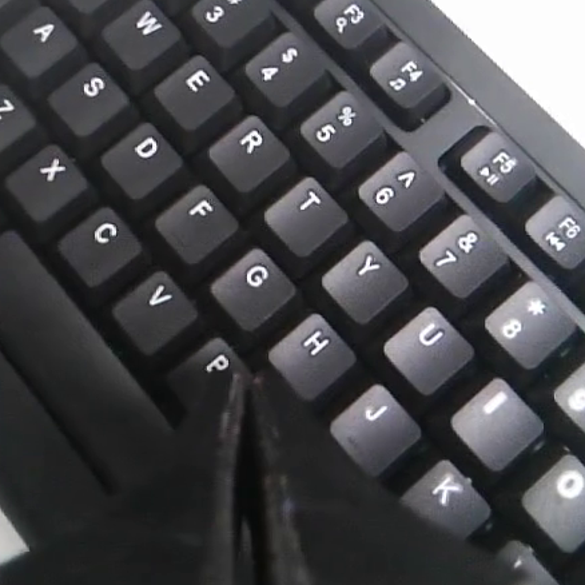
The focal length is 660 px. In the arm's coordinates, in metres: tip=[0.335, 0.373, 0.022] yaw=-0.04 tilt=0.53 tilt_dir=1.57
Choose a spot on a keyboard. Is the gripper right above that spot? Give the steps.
Keyboard: at (143, 150)
Spot straight below the gripper: (243, 446)
Gap right in the image ≈ -0.024 m
Gap up in the image ≈ 0.064 m
Image right, in the arm's axes = (cos(yaw), sin(yaw)) = (cos(-0.04), sin(-0.04)) = (0.999, -0.040)
Image up, in the arm's axes = (-sin(yaw), cos(yaw)) = (0.040, 0.999)
Move = gap right · image right + gap up · image up = -0.024 · (0.999, -0.040) + 0.064 · (0.040, 0.999) = (-0.021, 0.065) m
Target = tip + move = (0.335, 0.373) + (-0.021, 0.065) = (0.314, 0.438) m
Length of the move = √((-0.021)² + 0.065²) = 0.068 m
Lined up (within 0.02 m)? 0.068 ≥ 0.02, so no
